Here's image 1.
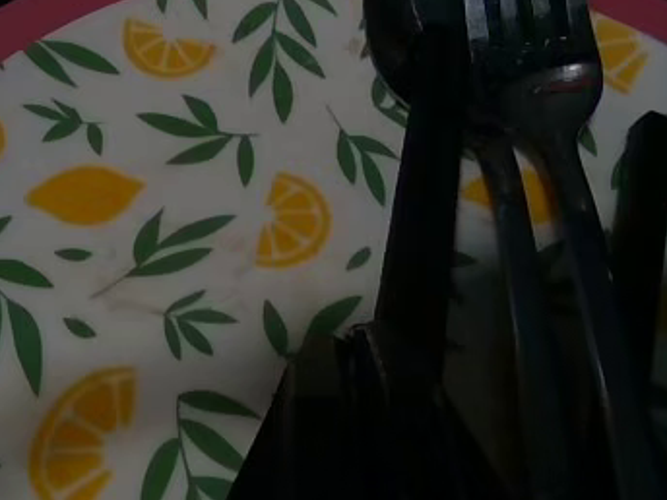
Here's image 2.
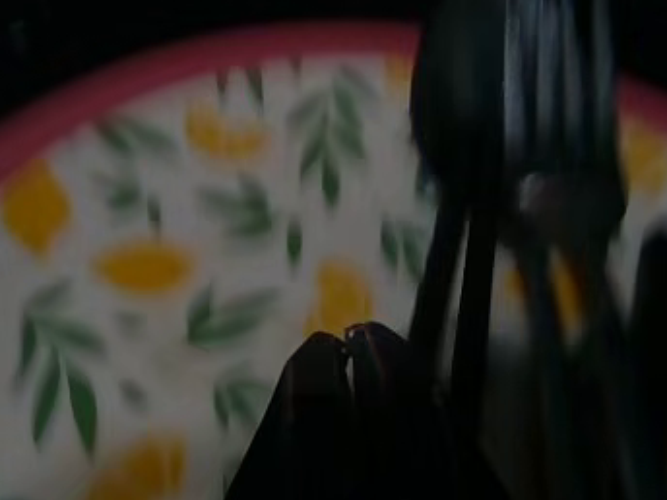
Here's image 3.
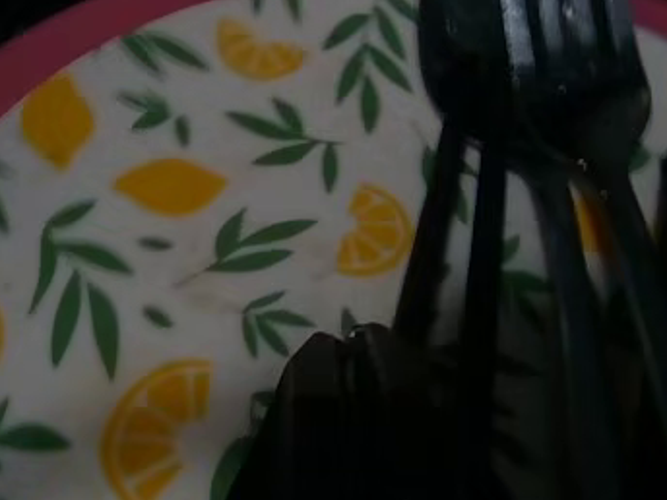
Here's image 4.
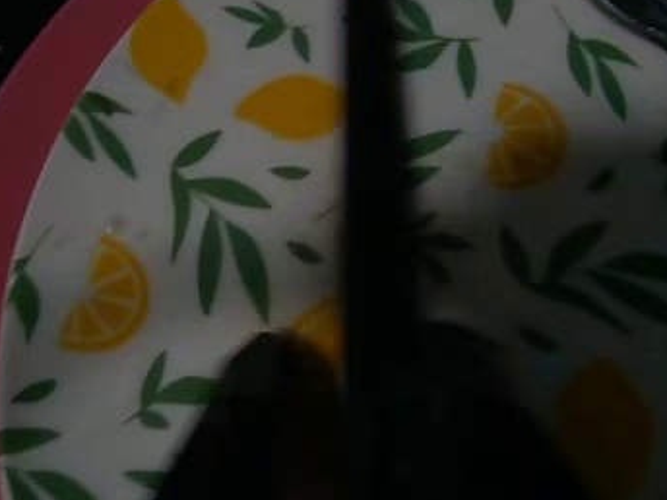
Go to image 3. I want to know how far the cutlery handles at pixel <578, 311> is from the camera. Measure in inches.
4.6 inches.
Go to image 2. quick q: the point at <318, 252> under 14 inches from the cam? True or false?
True.
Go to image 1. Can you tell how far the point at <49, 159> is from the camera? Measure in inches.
5.7 inches.
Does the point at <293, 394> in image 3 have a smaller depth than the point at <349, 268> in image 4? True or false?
True.
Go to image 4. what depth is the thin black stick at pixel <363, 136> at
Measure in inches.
5.3 inches.
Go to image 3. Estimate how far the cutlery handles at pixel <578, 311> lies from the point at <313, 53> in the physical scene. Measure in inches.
3.1 inches.
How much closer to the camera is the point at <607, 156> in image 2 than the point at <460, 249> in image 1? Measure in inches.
0.9 inches.
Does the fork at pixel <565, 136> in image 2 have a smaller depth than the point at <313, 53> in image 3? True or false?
True.
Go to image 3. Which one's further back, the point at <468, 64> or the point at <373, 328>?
The point at <468, 64>.
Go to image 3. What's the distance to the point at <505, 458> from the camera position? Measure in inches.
4.3 inches.
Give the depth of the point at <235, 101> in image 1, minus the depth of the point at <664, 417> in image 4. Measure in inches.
1.7 inches.
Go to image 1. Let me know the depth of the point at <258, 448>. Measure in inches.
3.3 inches.
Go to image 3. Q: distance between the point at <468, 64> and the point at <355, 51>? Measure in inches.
1.3 inches.
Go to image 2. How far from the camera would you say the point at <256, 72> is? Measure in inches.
7.2 inches.
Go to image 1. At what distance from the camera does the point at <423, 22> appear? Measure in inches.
6.4 inches.
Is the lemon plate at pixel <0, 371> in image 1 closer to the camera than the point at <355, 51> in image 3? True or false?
True.
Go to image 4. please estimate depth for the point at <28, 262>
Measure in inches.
4.6 inches.
